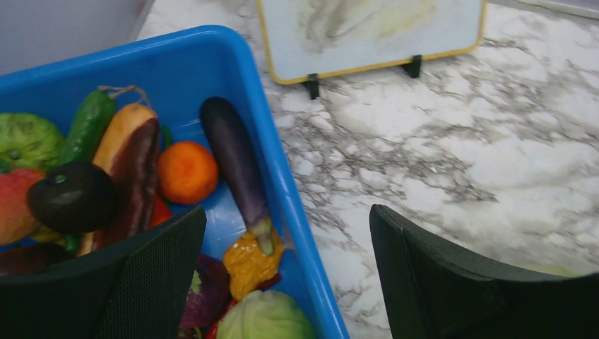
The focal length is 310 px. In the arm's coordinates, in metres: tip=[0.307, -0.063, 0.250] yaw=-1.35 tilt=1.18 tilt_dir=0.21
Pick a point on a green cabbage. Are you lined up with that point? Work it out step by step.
Green cabbage: pixel (267, 317)
Spot straight below the gripper: (288, 236)
Offset right in the image ≈ -0.018 m
Offset up in the image ≈ -0.069 m
Image right, in the arm's axes = (cos(yaw), sin(yaw)) = (cos(-1.35), sin(-1.35)) = (0.219, -0.976)
Image up, in the arm's axes = (-sin(yaw), cos(yaw)) = (0.976, 0.219)
Move = offset right * image right + offset up * image up = -0.018 * (0.219, -0.976) + (-0.069) * (0.976, 0.219) = (-0.071, 0.002) m
New position = tip + move = (0.307, -0.063) + (-0.071, 0.002) = (0.236, -0.061) m
Distance to move = sqrt((-0.071)^2 + 0.002^2) = 0.071 m
Lined up (within 0.02 m)? 0.071 >= 0.02, so no
